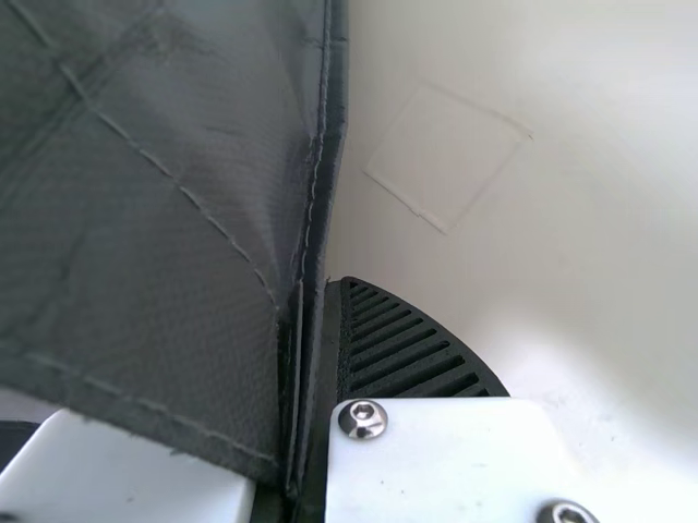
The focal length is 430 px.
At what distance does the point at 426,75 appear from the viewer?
20.9 cm

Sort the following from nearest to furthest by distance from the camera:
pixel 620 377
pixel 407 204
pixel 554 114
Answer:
1. pixel 620 377
2. pixel 554 114
3. pixel 407 204

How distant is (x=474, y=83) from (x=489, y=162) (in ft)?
0.137

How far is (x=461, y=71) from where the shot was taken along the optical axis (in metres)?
0.198

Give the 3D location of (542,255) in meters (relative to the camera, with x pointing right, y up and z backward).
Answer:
(0.071, 0.002, -0.156)

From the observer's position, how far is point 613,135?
0.500 ft

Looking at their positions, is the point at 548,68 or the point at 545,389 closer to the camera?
the point at 545,389

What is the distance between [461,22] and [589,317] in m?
0.150

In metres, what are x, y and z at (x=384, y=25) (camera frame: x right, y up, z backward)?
(0.019, 0.130, -0.235)

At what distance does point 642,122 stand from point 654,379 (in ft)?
0.286

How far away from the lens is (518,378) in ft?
0.494

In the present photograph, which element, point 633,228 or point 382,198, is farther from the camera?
point 382,198

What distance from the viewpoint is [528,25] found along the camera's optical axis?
0.183 metres

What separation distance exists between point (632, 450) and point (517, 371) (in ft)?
0.129

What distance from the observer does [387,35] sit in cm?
23.1

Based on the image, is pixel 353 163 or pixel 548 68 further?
pixel 353 163

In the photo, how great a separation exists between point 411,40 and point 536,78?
2.93 inches

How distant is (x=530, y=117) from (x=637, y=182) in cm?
4.9

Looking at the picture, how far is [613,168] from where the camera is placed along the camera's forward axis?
5.90 inches

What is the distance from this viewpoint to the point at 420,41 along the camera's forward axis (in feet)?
0.711

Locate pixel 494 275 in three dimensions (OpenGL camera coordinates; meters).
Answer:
(0.056, -0.005, -0.165)

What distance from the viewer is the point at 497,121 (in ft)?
0.593

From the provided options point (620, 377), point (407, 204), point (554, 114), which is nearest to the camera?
point (620, 377)
